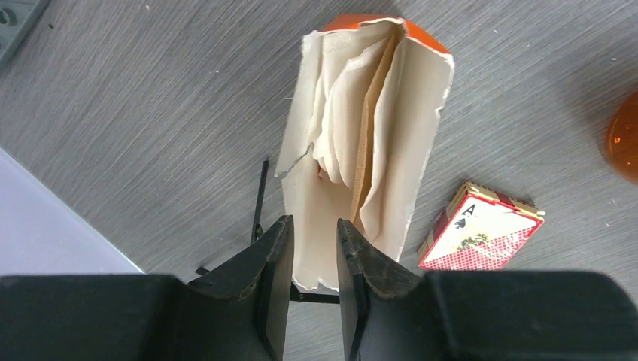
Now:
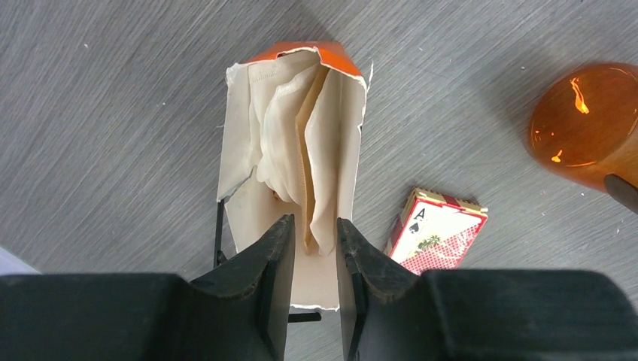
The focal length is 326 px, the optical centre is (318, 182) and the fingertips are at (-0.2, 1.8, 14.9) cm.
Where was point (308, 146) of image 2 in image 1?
[375, 126]
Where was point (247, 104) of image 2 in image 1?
[317, 76]
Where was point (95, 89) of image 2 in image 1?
[153, 51]
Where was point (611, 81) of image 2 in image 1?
out of view
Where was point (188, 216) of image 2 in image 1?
[229, 186]
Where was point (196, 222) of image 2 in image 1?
[237, 194]
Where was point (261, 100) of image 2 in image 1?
[330, 73]
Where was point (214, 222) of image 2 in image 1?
[254, 195]
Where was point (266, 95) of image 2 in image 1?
[335, 69]
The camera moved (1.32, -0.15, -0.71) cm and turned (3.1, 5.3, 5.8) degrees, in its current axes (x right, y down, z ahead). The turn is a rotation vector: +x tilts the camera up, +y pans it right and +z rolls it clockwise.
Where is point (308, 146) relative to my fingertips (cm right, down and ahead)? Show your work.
Same point in image 1: (375, 126)
Lens distortion: small
With the camera's turn undone = (375, 126) rotated by (-3.1, -5.3, -5.8) degrees = (339, 141)
Shift in x = 339 - 308 = 31 px
Pixels from centre = 339 - 318 = 21 px
Depth = (focal length * move right - pixels from centre * move ahead) / shift = (326 * 1.32 - 21 * (-0.71)) / 31 = (430.32 - (-14.91)) / 31 = 445.23 / 31 = 14.4 cm
Right of the camera = (x - centre x) * depth / focal length = (308 - 318) * 14.4 / 326 = -0.4 cm
Down from the camera = (y - centre y) * depth / focal length = (146 - 182) * 14.4 / 326 = -1.6 cm
Offset = (right, down, depth) - fingertips = (-0.4, -1.6, 14.4) - (-0.2, 1.8, 14.9) = (-0.2, -3.4, -0.5) cm
Would the fingertips close on that exact spot? no
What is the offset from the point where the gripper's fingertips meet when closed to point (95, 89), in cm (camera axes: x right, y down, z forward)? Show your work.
Same point in image 1: (153, 51)
Lens distortion: small
With the camera's turn undone = (153, 51) rotated by (-3.1, -5.3, -5.8) degrees = (105, 84)
Shift in x = 105 - 95 = 10 px
Pixels from centre = 105 - 318 = -213 px
Depth = (focal length * move right - pixels from centre * move ahead) / shift = (326 * 1.32 - (-213) * (-0.71)) / 10 = (430.32 - 151.23) / 10 = 279.09 / 10 = 27.9 cm
Right of the camera ≈ -19.3 cm
Down from the camera ≈ -8.1 cm
Offset = (right, down, depth) - fingertips = (-19.3, -8.1, 27.9) - (-0.2, 1.8, 14.9) = (-19.1, -9.9, 13.0) cm
Would the fingertips close on that exact spot? no
